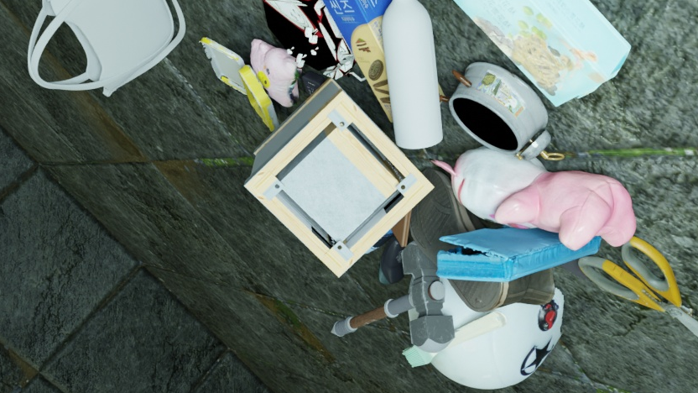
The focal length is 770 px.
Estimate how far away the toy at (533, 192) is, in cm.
85.0
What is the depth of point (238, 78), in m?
1.086
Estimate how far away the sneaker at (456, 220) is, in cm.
100.7
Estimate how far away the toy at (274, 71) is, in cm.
104.9
